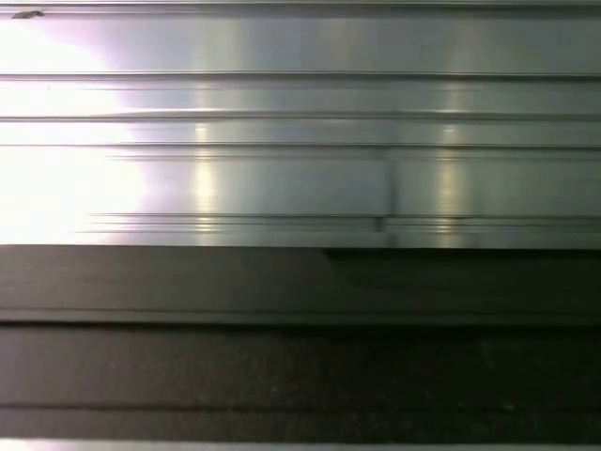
Estimate the distance from the camera to the spot at column 208, row 160.
I'd estimate 23.1 centimetres.
Give the depth of the spot at column 18, row 190 relative to the camera.
Maybe 23.8 centimetres.
So how far away from us is the spot at column 507, row 219 in this picture?
That's 24.1 centimetres.
What's the distance to the spot at column 177, row 392 from the camera position?
19.3 centimetres.
Say the depth of the spot at column 587, row 369.
19.8 centimetres from the camera.
So how far away from us is the spot at column 465, row 97 in this picture?
Roughly 21.8 centimetres.
